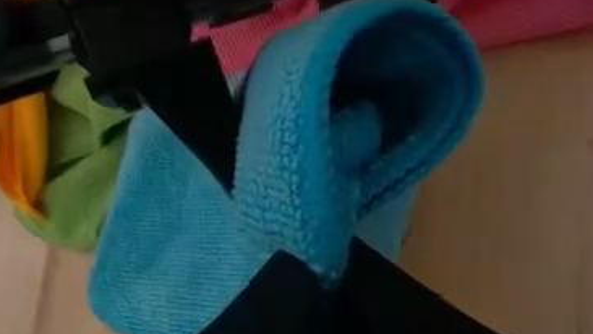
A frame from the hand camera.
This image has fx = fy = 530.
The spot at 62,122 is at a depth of 11 inches.
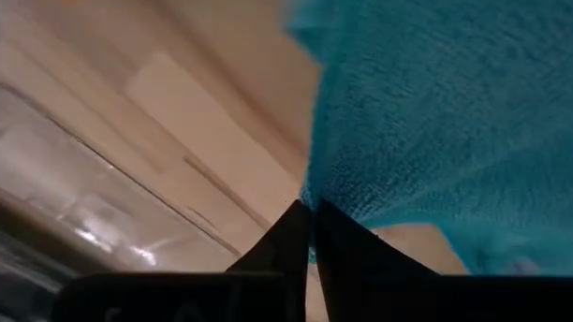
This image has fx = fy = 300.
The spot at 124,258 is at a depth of 12 inches.
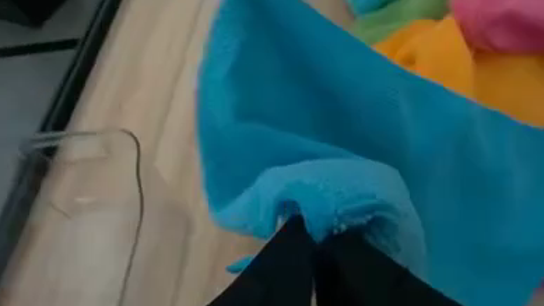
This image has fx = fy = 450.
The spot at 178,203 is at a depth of 17 inches.
